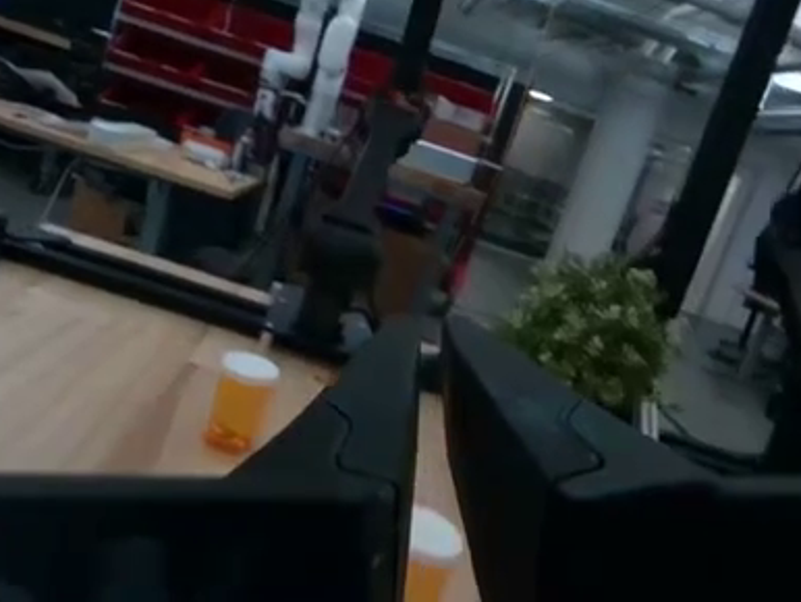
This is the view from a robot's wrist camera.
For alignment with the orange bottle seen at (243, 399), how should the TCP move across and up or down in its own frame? Left by 11.2 cm, then down by 23.6 cm
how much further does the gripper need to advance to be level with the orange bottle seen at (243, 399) Approx. 33.9 cm
